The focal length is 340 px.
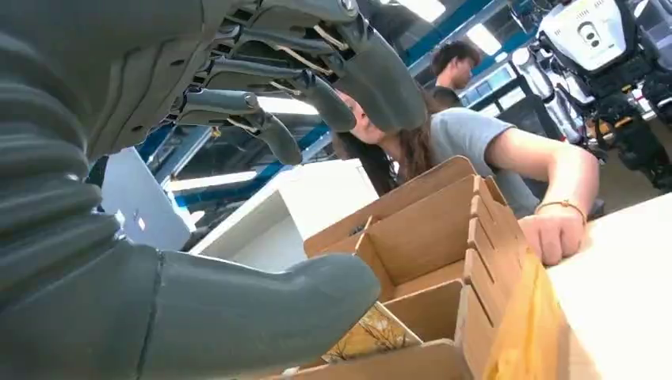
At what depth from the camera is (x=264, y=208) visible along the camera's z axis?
0.507 metres

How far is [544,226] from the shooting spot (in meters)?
0.363

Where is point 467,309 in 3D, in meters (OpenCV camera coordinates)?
(0.047, 0.043, 0.128)

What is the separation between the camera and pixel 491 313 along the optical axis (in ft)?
0.464

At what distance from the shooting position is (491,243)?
17.5 centimetres

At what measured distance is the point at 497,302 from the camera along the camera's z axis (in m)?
0.151

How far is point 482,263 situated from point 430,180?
10.7cm

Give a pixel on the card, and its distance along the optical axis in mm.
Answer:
(372, 336), 134 mm

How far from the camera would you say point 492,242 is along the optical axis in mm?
176

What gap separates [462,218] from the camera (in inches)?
9.27

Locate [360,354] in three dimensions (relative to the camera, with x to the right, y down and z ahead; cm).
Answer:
(0.7, 6.7, 14.4)

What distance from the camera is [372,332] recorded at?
13.2 centimetres
